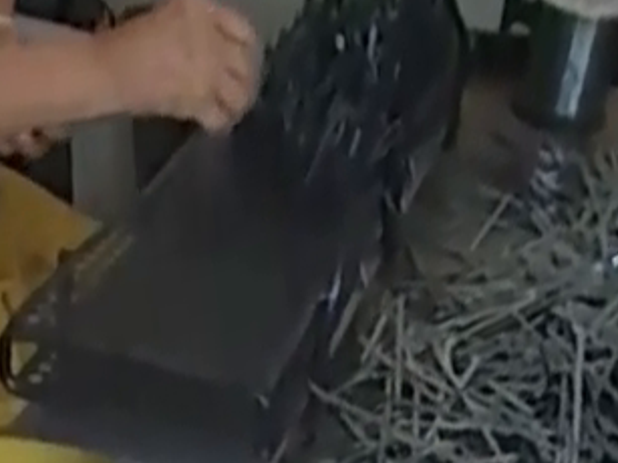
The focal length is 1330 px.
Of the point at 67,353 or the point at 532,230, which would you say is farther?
the point at 532,230

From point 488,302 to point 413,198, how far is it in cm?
13.7

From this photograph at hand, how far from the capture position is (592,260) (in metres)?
0.91

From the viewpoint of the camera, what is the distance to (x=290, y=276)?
81.5 centimetres

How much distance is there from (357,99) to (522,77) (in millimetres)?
336

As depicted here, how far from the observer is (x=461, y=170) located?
1.09 m

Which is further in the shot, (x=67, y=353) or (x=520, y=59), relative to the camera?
(x=520, y=59)

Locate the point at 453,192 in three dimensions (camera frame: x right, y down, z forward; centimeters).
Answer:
(11.5, -3.1, 106.7)

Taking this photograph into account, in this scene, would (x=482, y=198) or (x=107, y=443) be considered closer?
(x=107, y=443)

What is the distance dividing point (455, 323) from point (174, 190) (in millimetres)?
202

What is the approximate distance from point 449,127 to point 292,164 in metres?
0.28

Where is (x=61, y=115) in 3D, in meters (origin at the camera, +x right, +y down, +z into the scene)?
(-0.150, -0.070, 0.803)

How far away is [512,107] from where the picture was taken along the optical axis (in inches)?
45.50

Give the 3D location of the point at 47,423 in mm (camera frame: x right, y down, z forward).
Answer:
(-145, 106, 729)

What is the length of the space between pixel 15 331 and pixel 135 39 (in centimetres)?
20.9

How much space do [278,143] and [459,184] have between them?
0.28m

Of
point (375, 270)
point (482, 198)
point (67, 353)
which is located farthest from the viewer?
point (482, 198)

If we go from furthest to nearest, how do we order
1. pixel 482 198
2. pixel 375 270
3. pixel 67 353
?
1. pixel 482 198
2. pixel 375 270
3. pixel 67 353

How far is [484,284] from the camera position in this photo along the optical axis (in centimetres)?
91.4

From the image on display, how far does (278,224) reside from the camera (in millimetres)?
846

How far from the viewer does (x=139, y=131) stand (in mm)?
945

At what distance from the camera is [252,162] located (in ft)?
2.81

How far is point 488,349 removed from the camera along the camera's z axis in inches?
33.09
